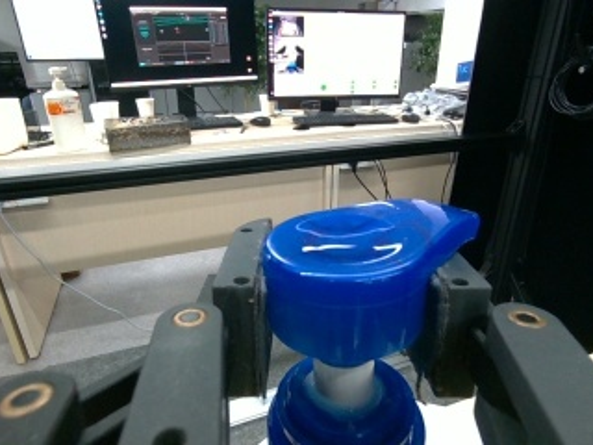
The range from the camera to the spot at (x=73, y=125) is 1.221 m.
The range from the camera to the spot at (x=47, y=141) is 1.330 m.
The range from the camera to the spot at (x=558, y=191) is 1.221 m.
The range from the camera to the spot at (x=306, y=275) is 0.075 m.
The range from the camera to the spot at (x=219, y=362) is 0.061 m.
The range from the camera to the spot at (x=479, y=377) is 0.074 m.
